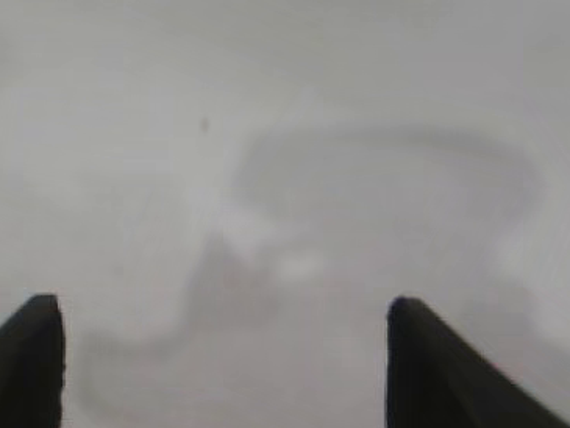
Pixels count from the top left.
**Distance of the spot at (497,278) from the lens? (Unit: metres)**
0.225

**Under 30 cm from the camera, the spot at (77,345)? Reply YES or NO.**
YES

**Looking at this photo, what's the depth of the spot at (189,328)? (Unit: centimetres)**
23.3

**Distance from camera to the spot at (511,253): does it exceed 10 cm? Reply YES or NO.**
YES

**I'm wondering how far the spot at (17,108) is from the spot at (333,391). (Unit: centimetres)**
12.8

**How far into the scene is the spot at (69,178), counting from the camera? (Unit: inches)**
9.5

